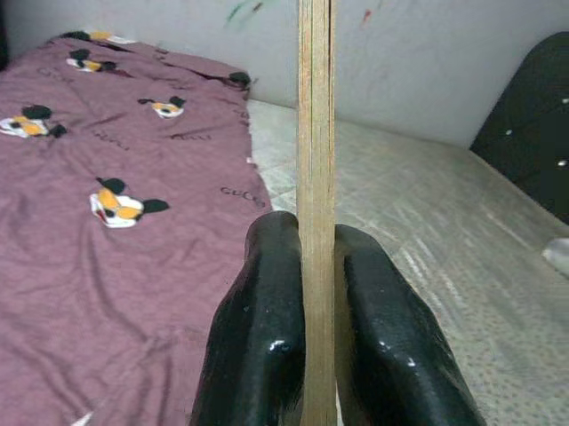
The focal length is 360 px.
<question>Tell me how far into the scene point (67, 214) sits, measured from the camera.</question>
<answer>56.0cm</answer>
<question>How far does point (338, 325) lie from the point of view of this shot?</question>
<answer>7.5cm</answer>
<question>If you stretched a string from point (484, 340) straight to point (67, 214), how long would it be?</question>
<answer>73.2cm</answer>
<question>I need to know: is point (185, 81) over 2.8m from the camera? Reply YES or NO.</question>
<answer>NO</answer>
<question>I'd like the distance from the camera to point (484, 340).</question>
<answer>63.8cm</answer>
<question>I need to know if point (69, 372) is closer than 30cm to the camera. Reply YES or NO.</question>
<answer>NO</answer>
